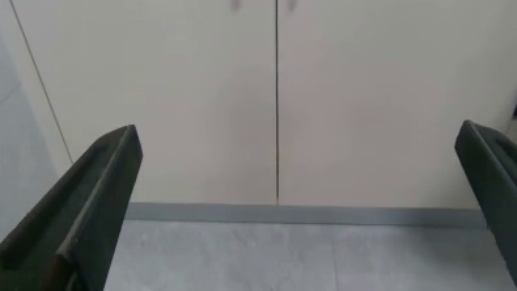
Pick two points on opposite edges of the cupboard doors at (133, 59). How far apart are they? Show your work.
Actual span ≈ 39.5 cm
Edge pixels: (34, 59), (275, 59)
Apparent span = 275 − 34 = 241 px
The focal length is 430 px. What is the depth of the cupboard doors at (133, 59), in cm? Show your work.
Depth = focal length × actual span / apparent span = 430 × 39.5 / 241 = 70.5 cm
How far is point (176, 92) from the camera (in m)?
0.738
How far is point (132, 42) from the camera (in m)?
0.680
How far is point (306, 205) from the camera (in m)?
0.921
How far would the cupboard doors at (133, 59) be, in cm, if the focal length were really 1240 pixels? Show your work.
Depth = focal length × actual span / apparent span = 1240 × 39.5 / 241 = 203.2 cm
